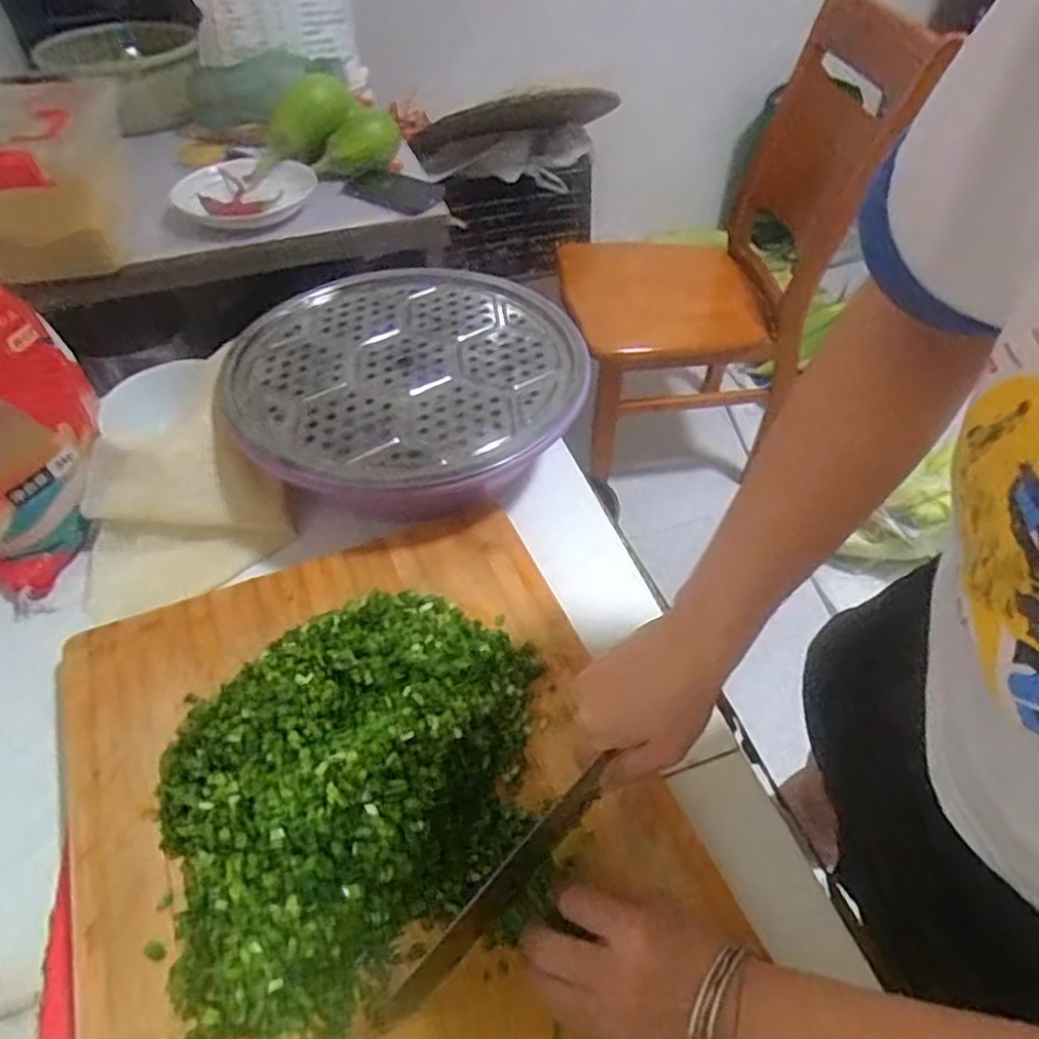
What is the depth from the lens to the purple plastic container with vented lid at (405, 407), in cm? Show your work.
Opposite edges: (226, 420), (590, 358)
Real size parallel to the image plane ≈ 36.5 cm
Size in pixels = √((590 - 226)² + (420 - 358)²) = 369 px
Focal length ≈ 710 px
Distance from the camera = focal length × real size / size in pixels = 710 × 36.5 / 369 = 70.2 cm
